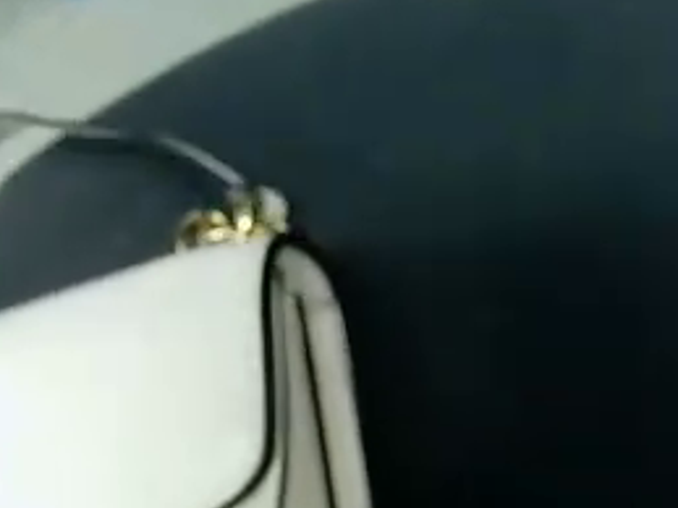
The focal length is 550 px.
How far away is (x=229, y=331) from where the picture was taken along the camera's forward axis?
12.0 centimetres

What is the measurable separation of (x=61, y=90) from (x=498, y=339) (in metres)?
1.519

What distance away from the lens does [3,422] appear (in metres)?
0.133

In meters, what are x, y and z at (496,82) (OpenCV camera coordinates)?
(0.050, -0.055, 0.165)

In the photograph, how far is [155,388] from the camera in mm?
119

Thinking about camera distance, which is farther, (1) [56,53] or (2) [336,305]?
(1) [56,53]

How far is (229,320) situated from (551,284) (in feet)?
0.282

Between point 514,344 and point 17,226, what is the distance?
0.198 meters

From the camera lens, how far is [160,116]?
199 mm

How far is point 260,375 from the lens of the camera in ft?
0.380

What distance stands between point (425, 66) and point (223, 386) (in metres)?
0.119

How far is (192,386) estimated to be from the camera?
117 millimetres

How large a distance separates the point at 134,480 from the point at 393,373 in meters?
0.074

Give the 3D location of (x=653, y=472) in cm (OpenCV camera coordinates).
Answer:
(8.6, 5.1, 12.3)

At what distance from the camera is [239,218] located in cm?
15.9

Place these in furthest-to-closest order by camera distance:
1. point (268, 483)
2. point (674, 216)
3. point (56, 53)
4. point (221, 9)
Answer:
point (56, 53) > point (221, 9) > point (674, 216) > point (268, 483)

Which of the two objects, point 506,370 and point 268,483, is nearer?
point 268,483

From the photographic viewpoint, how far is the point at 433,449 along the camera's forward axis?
14.1cm

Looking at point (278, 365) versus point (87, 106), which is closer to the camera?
point (278, 365)

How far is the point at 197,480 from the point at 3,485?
6.9cm

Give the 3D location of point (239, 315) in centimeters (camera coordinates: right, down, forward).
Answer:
(-2.2, 1.3, 12.1)

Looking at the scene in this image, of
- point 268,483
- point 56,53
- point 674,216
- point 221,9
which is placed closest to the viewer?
point 268,483

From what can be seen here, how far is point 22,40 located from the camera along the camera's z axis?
1498mm
